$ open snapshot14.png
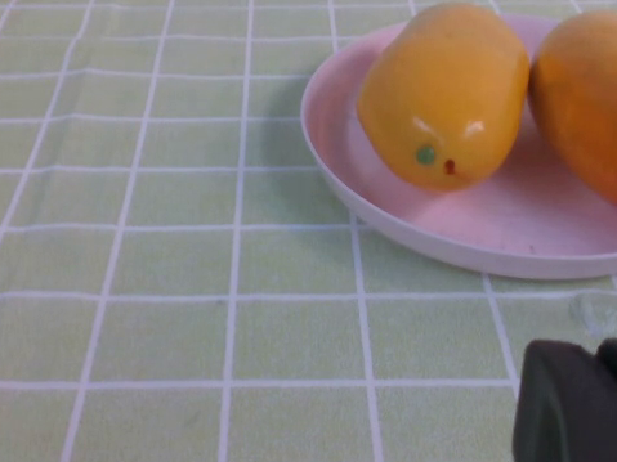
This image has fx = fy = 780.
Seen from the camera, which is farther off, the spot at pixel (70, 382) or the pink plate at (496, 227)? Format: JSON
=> {"value": "pink plate at (496, 227)"}
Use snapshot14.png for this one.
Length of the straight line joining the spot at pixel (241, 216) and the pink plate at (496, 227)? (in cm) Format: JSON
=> {"value_cm": 10.6}
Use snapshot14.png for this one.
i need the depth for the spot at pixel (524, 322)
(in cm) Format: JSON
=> {"value_cm": 28.5}
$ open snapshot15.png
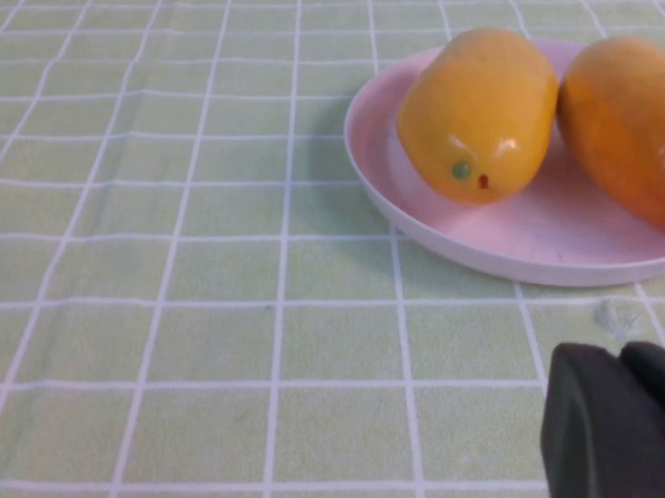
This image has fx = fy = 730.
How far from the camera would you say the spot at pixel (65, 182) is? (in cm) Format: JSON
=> {"value_cm": 35.6}
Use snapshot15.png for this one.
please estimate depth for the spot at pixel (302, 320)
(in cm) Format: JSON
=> {"value_cm": 28.7}
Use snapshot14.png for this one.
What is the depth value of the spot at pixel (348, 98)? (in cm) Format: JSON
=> {"value_cm": 38.3}
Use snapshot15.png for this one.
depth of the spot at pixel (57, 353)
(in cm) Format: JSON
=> {"value_cm": 27.7}
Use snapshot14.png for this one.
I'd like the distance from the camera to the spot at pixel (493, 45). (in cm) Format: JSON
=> {"value_cm": 32.2}
